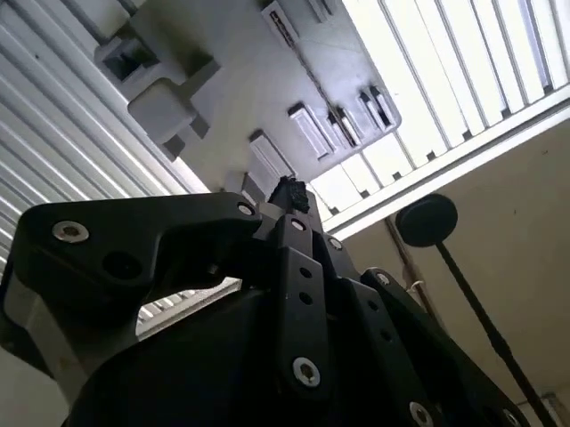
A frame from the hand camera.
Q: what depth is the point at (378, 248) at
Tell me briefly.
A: The point at (378, 248) sits 56.3 in from the camera.
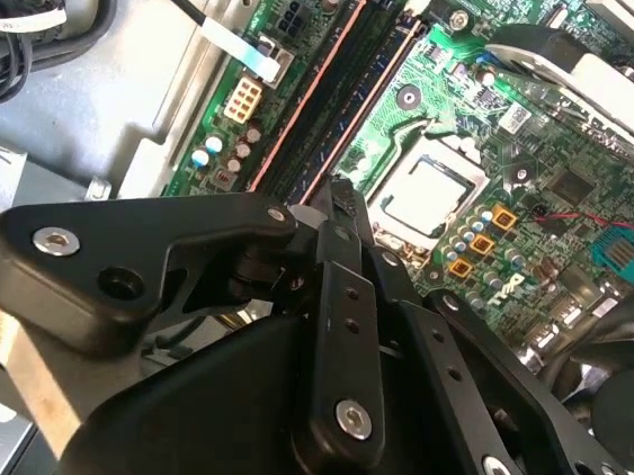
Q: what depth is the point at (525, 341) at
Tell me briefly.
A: The point at (525, 341) sits 11.4 in from the camera.
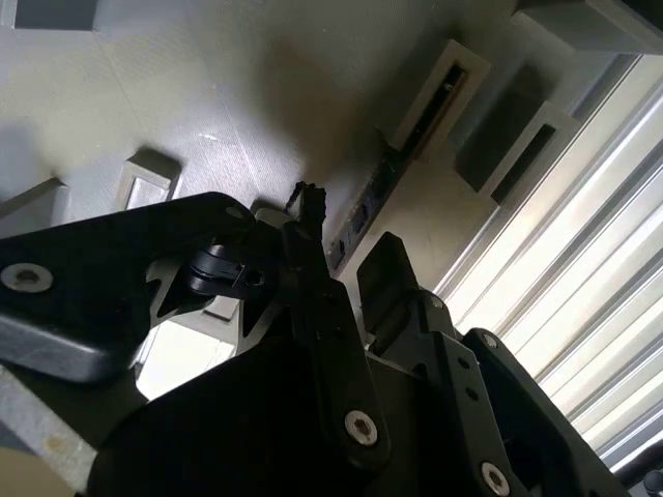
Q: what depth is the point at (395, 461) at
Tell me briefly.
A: The point at (395, 461) sits 2.6 in from the camera.
